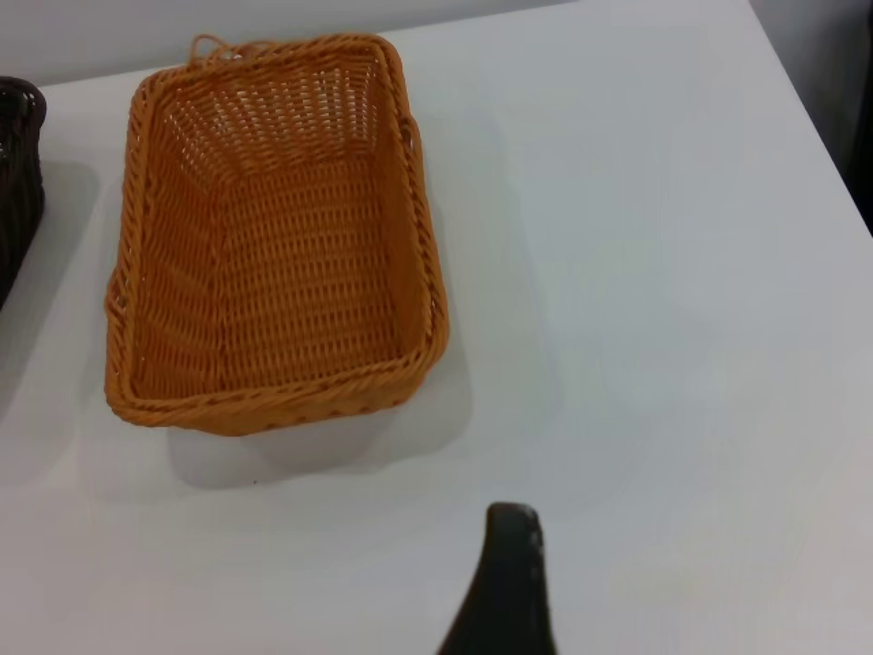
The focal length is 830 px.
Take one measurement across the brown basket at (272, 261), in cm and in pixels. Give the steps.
Actual size ≈ 19.5 cm
Opposite edges: (120, 237), (432, 233)
Size in pixels = √((432 - 120)² + (237 - 233)²) = 312 px
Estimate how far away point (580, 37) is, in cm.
69.6
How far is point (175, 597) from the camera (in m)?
0.48
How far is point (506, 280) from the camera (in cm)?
57.3
